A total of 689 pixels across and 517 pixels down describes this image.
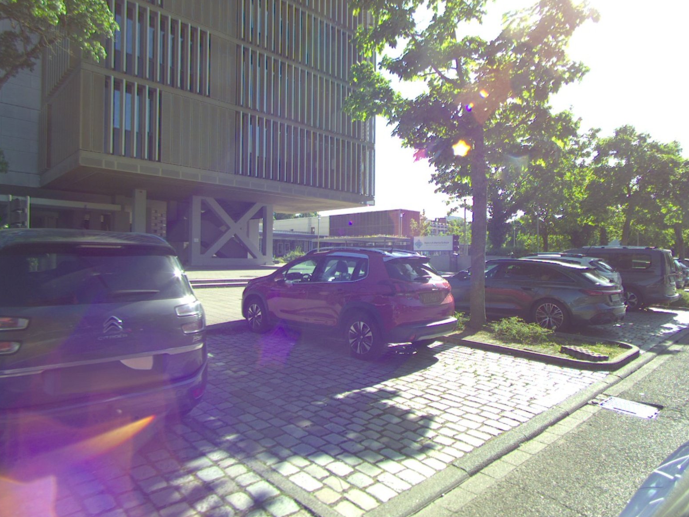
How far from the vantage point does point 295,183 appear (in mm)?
27245

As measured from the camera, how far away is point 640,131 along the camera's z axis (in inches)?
586

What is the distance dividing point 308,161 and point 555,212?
24.7 metres

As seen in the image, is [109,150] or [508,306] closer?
[508,306]

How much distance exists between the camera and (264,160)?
2529 cm

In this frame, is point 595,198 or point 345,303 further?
point 595,198

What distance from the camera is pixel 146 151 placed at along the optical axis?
66.7ft

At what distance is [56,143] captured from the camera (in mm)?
21349

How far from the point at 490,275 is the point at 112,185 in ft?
75.3

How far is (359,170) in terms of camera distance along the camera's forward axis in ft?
104

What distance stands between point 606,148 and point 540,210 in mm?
20989

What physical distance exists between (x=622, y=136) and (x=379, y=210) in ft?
188

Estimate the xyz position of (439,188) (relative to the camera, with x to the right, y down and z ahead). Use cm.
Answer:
(641, -459, 3053)

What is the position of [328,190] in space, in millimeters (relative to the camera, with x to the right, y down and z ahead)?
(-1097, -4362, 29357)

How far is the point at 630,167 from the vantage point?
46.3 feet

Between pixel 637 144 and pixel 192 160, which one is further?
pixel 192 160

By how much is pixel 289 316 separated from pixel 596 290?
233 inches

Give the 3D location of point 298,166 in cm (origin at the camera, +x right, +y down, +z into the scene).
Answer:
(-292, -553, 2722)

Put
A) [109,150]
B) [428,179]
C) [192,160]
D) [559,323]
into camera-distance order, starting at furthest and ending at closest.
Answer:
[428,179] > [192,160] > [109,150] > [559,323]

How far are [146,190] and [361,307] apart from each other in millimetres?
24566

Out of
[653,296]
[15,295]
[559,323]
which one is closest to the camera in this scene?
[15,295]

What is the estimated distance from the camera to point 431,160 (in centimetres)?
874

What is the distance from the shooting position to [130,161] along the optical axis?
790 inches
